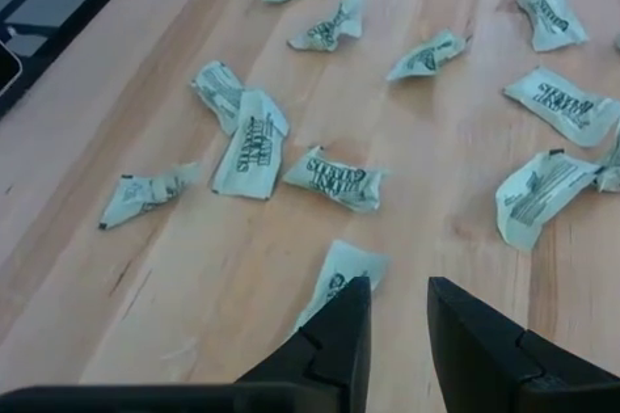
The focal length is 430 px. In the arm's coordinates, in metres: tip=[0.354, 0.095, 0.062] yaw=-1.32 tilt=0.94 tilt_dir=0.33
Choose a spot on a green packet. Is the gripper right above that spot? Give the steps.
Green packet: pixel (345, 182)
Where the gripper would land: (415, 371)
Error right in the picture ≈ -0.028 m
Error up in the picture ≈ 0.088 m
Picture right, in the arm's axes = (cos(yaw), sin(yaw)) = (cos(-1.32), sin(-1.32)) = (0.248, -0.969)
Picture up, in the arm's axes = (-sin(yaw), cos(yaw)) = (0.969, 0.248)
Move = error right × picture right + error up × picture up = -0.028 × (0.248, -0.969) + 0.088 × (0.969, 0.248) = (0.078, 0.049) m
Goal = tip + move = (0.354, 0.095) + (0.078, 0.049) = (0.432, 0.144) m
Length of the move = √(0.078² + 0.049²) = 0.092 m
Lined up (within 0.02 m)? 0.092 ≥ 0.02, so no
